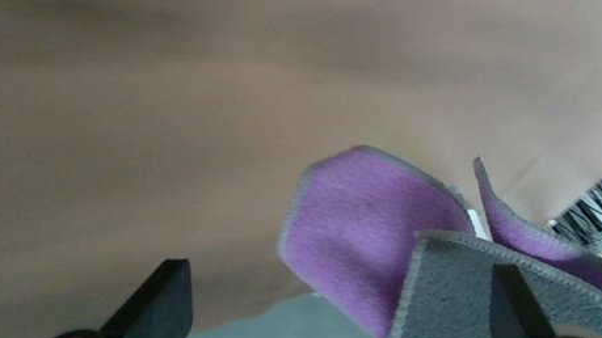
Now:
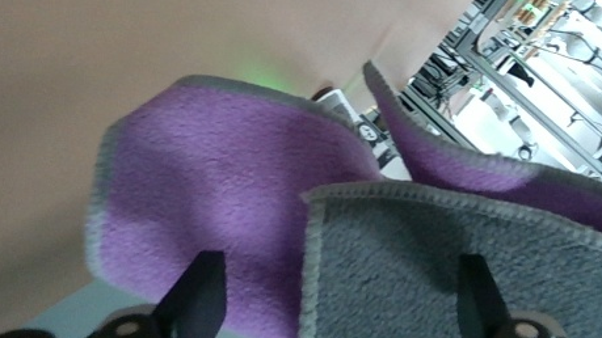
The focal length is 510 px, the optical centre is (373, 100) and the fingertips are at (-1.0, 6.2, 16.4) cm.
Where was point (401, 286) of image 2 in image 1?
[468, 310]
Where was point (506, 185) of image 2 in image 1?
[555, 256]
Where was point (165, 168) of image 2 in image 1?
[335, 198]
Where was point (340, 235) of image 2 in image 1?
[433, 261]
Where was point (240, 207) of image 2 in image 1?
[374, 235]
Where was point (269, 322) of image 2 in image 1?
[375, 314]
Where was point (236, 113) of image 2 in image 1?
[385, 174]
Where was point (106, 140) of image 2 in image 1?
[306, 172]
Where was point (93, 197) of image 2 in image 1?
[291, 204]
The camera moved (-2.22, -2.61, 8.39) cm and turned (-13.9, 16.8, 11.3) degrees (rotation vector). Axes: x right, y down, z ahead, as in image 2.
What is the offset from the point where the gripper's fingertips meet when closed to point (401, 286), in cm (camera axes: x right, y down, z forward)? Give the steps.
In image 1: (468, 310)
Lens distortion: small
With the camera's turn undone = (468, 310) rotated by (13.9, -16.8, -11.3) degrees = (341, 167)
Shift in y = 167 - 286 = -119 px
Pixels from centre = 167 - 100 = 67 px
Depth = (focal length * move down - pixels from centre * move ahead) / shift = (510 * (-2.61) - 67 * 8.39) / (-119) = (-1331.1 - 562.13) / (-119) = -1893.23 / (-119) = 15.9 cm
Right of the camera = (x - centre x) * depth / focal length = (401 - 373) * 15.9 / 510 = 0.9 cm
Down from the camera = (y - centre y) * depth / focal length = (286 - 100) * 15.9 / 510 = 5.8 cm
Offset = (right, down, depth) - fingertips = (0.9, 5.8, 15.9) - (-1.0, 6.2, 16.4) = (1.9, -0.4, -0.5) cm
Between the fingers? yes
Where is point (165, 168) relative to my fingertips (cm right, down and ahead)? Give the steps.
In image 1: (335, 198)
Lens distortion: small
With the camera's turn undone = (335, 198) rotated by (13.9, -16.8, -11.3) degrees = (188, 96)
Shift in y = 96 - 168 = -72 px
Pixels from centre = 96 - 100 = -4 px
Depth = (focal length * move down - pixels from centre * move ahead) / shift = (510 * (-2.61) - (-4) * 8.39) / (-72) = (-1331.1 - (-33.56)) / (-72) = -1297.54 / (-72) = 18.0 cm
Right of the camera = (x - centre x) * depth / focal length = (165 - 373) * 18.0 / 510 = -7.3 cm
Down from the camera = (y - centre y) * depth / focal length = (168 - 100) * 18.0 / 510 = 2.4 cm
Offset = (right, down, depth) - fingertips = (-7.3, 2.4, 18.0) - (-1.0, 6.2, 16.4) = (-6.3, -3.8, 1.6) cm
Between the fingers? no
